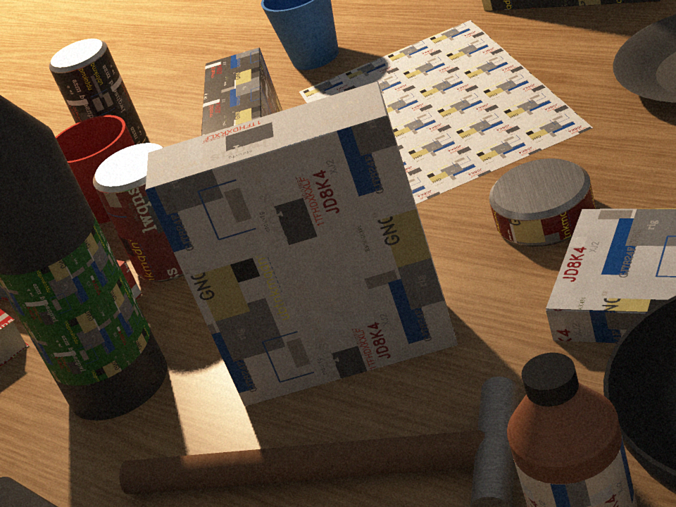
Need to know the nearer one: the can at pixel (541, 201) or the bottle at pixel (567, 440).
the bottle

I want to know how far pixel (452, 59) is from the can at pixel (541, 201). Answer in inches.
roughly 14.0 inches

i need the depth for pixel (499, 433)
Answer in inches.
roughly 32.2 inches

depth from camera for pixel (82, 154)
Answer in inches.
roughly 50.6 inches

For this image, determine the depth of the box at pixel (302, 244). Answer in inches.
roughly 34.4 inches

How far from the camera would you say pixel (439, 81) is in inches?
roughly 50.3 inches

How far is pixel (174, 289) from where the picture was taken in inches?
roughly 43.8 inches

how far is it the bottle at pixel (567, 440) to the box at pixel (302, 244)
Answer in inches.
roughly 10.7 inches

